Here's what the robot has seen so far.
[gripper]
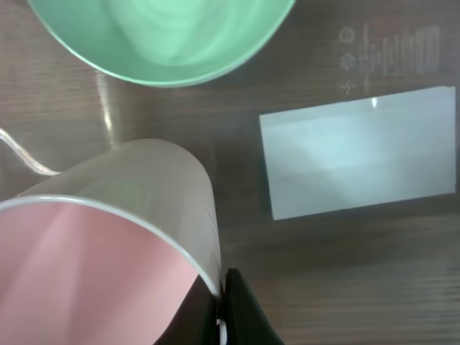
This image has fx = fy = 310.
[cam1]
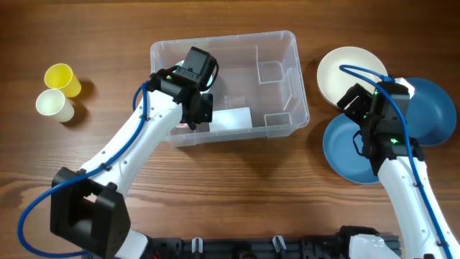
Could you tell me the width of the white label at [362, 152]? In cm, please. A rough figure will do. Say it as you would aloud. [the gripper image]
seven centimetres
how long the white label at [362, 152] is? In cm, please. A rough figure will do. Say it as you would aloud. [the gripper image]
twelve centimetres
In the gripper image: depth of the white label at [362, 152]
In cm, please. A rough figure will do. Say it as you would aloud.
twenty centimetres
